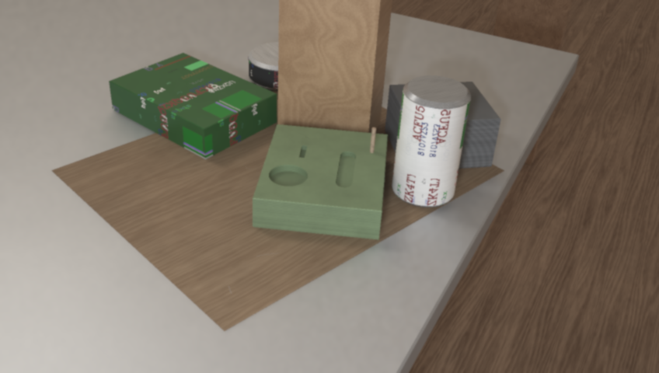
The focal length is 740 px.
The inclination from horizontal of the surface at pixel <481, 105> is 0°.
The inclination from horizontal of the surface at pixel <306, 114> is 90°.
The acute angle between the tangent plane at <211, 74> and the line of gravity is 90°.
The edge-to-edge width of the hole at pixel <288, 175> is 4 cm.
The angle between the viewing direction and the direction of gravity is 56°.
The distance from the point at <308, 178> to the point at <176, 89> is 23 cm.
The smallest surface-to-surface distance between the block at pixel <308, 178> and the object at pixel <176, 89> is 4 cm.
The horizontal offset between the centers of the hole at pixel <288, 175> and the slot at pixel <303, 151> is 5 cm.
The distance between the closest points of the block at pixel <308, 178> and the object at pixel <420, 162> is 1 cm.
